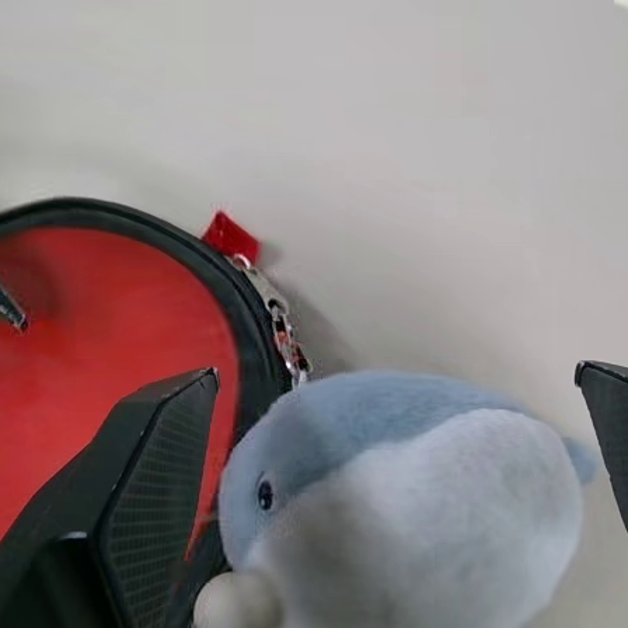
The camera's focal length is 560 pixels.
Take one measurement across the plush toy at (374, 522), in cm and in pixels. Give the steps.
Physical span ≈ 8.1 cm
Edges: (221, 491), (568, 563)
Span in pixels = √((568 − 221)² + (563 − 491)²) = 354 px
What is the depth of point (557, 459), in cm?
11.9
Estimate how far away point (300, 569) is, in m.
0.110
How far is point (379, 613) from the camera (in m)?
0.105
